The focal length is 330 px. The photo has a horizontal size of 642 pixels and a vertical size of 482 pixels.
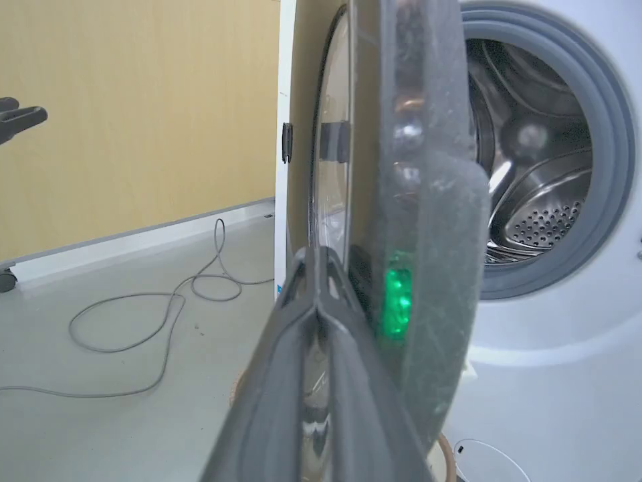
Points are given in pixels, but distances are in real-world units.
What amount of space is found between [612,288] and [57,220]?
115.7cm

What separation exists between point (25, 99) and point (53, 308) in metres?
0.511

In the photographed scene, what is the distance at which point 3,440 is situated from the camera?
20.20 inches

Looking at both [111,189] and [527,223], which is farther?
[111,189]

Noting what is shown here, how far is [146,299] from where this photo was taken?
86.2cm

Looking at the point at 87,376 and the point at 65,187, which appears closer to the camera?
the point at 87,376

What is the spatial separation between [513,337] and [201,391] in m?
0.559

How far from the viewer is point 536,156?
0.646m

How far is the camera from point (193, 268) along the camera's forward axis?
100.7 centimetres

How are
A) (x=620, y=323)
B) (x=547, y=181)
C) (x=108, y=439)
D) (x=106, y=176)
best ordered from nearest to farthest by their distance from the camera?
(x=620, y=323) < (x=108, y=439) < (x=547, y=181) < (x=106, y=176)

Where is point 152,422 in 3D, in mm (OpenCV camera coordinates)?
(-303, 329, 576)

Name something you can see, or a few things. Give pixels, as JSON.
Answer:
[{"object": "green glow", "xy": [399, 302]}]

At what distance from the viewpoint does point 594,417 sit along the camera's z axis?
0.344 meters

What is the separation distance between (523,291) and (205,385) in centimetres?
59.1

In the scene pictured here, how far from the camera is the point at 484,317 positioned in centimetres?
41.9

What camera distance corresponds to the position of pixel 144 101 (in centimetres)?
88.3

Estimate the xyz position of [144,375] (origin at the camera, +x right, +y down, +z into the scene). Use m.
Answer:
(-0.363, 0.278, 0.660)

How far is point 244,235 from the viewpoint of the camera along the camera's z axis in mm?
1213
